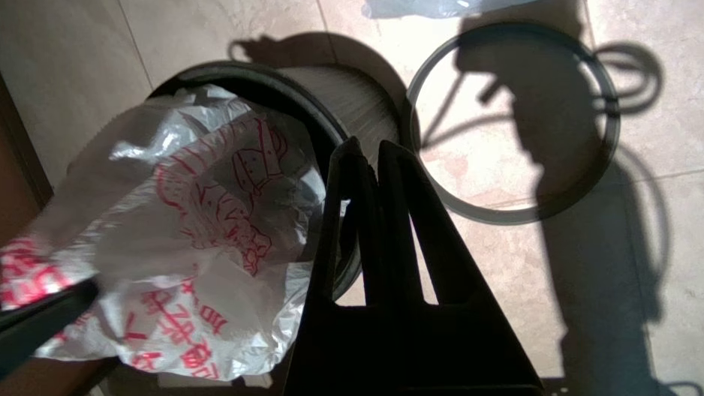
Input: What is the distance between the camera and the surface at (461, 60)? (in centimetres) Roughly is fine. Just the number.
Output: 59
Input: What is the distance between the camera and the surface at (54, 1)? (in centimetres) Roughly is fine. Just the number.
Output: 72
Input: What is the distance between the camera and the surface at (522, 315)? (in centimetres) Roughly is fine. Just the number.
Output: 69
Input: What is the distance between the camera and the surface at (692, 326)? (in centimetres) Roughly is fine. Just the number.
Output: 63
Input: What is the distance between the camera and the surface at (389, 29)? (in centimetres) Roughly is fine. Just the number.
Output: 61
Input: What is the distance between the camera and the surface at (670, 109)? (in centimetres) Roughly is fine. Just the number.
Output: 55
